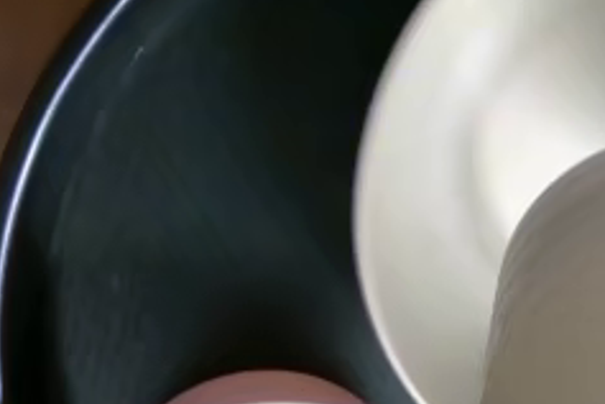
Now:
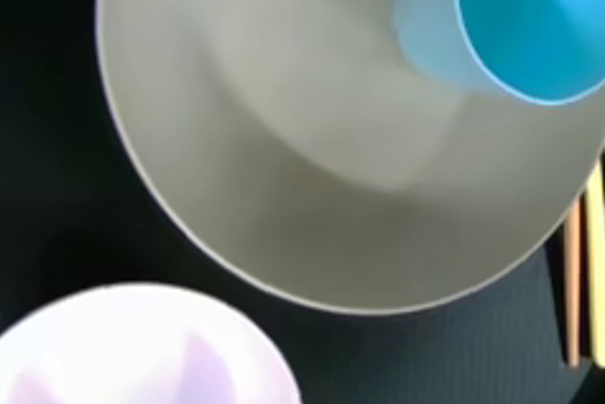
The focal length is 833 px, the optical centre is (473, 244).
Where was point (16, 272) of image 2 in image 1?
[195, 321]
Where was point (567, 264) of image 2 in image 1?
out of view
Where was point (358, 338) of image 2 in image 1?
out of view
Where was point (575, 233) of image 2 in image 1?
out of view
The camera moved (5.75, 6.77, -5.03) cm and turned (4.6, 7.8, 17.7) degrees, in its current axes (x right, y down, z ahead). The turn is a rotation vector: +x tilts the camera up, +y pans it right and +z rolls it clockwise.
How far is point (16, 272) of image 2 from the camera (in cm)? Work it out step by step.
Same point in image 1: (195, 321)
Lens distortion: small
Corrected for the turn = (195, 321) rotated by (-4.6, -7.8, -17.7) degrees = (109, 500)
Shift in y = 500 − 272 = 228 px
Pixels from centre = 500 − 244 = 256 px
Depth = (focal length × move down − pixels from centre × move ahead) ÷ shift = (833 × 6.77 − 256 × (-5.03)) ÷ 228 = (5639.41 − (-1287.68)) ÷ 228 = 6927.09 ÷ 228 = 30.4 cm
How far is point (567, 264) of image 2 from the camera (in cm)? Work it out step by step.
Same point in image 1: out of view, so can't triangulate
Depth by eye ≈ 40.1 cm
